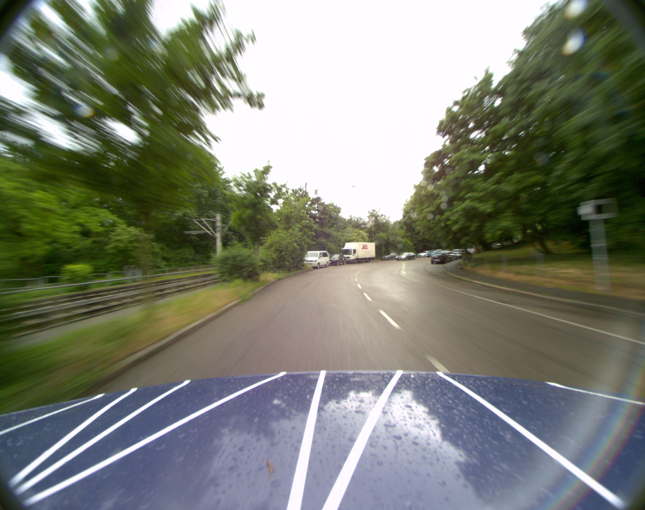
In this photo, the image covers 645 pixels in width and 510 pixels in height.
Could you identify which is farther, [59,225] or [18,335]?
[59,225]

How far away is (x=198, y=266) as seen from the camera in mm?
26871

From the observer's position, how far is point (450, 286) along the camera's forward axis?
11.5 meters

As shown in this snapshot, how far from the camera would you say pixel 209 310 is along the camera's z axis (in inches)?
244

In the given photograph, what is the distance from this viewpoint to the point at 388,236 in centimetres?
4935

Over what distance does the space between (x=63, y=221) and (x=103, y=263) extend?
4313 mm

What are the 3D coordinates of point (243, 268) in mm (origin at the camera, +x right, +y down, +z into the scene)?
(-3349, 436, 9417)

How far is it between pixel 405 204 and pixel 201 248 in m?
55.0

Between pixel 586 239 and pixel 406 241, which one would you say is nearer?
pixel 586 239

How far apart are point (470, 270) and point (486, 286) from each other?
7496 millimetres

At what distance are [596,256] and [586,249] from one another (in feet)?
6.36

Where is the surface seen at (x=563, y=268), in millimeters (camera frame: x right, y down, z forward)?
(11421, 516, 10787)

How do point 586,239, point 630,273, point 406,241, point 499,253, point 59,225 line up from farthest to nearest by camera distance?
point 406,241 > point 499,253 > point 59,225 > point 586,239 > point 630,273

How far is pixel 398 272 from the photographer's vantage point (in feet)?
64.2

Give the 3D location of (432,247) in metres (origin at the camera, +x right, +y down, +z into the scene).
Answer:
(30.74, -2.79, 64.00)

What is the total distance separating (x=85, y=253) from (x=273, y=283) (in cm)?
2362

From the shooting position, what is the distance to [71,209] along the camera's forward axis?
2221 centimetres

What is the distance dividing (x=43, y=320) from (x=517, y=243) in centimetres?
4479

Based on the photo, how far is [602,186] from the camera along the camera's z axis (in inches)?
334

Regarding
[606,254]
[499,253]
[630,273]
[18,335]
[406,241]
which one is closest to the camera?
[18,335]

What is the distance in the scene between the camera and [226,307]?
6.83m

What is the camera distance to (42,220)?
17.1m
